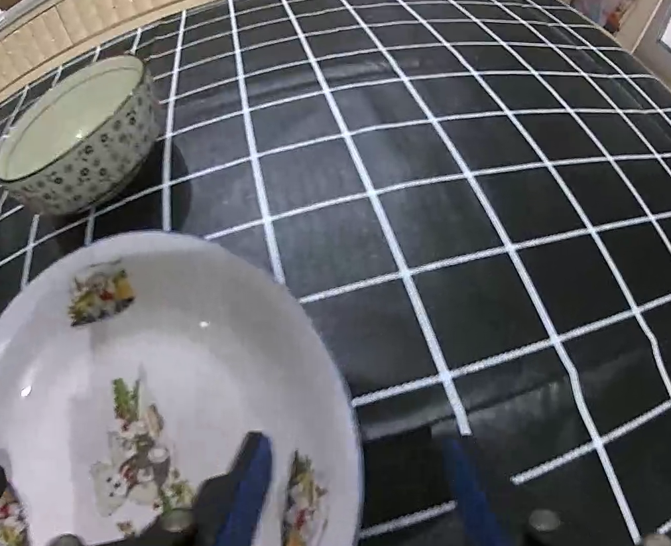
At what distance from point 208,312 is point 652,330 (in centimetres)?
19.9

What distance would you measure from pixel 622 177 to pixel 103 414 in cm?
30.1

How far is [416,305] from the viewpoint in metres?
0.17

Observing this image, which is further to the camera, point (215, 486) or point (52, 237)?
point (52, 237)

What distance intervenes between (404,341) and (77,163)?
0.562 feet

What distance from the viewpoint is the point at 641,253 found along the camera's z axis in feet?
0.56

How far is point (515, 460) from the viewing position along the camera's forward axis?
12.9 centimetres

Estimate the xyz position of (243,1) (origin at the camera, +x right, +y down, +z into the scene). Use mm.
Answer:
(-100, -295, 358)

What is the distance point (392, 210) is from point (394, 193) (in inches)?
0.44

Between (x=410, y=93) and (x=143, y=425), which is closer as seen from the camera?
(x=143, y=425)

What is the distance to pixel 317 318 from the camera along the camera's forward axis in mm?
165

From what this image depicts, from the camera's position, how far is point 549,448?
129mm

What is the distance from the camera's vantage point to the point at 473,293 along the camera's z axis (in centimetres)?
16.6

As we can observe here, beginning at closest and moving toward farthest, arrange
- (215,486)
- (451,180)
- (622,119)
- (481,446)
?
(215,486) < (481,446) < (451,180) < (622,119)

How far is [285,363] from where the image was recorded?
0.13m

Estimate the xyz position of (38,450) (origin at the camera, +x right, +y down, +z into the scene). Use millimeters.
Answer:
(-134, 71, 132)

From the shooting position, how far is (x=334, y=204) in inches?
7.70

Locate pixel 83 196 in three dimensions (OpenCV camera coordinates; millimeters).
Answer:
(-129, -44, 179)

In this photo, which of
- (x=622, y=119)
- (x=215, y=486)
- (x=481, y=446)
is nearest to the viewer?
(x=215, y=486)

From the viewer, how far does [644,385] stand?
13.6cm

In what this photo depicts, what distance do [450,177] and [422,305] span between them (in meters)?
0.08

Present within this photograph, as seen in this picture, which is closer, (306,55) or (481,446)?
(481,446)

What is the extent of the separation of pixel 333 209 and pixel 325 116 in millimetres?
75
